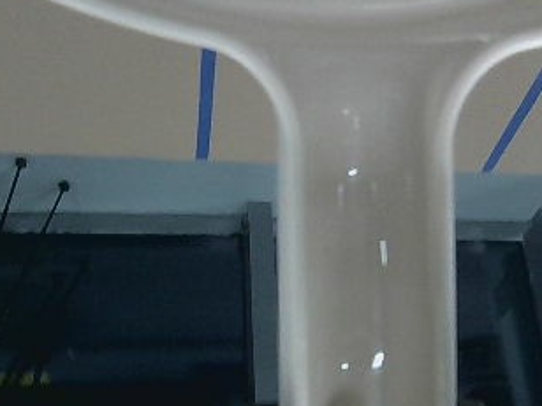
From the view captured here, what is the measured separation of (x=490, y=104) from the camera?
1.989 feet

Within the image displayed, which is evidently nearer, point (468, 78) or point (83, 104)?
point (468, 78)

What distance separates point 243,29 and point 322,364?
6.3 centimetres

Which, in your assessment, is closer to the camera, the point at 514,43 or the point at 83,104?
the point at 514,43

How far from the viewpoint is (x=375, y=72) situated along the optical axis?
14.3 cm

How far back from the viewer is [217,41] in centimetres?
14.8

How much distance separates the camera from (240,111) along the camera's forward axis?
579 millimetres

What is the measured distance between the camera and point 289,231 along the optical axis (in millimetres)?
144

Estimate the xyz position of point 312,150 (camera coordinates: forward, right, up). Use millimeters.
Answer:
(143, 7, 9)

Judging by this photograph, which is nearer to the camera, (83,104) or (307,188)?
(307,188)

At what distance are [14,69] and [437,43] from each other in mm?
439

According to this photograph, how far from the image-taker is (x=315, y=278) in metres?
0.142

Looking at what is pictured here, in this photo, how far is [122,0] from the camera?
6.05 inches

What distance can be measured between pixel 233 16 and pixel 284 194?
1.53 inches

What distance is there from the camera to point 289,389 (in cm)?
14.2

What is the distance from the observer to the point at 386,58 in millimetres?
143

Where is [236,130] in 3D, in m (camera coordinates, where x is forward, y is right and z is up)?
(0.595, -0.025, 0.052)

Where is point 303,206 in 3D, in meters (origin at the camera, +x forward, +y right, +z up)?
(0.142, 0.006, -0.001)

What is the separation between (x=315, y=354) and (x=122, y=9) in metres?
0.070

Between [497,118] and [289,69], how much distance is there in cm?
50.6
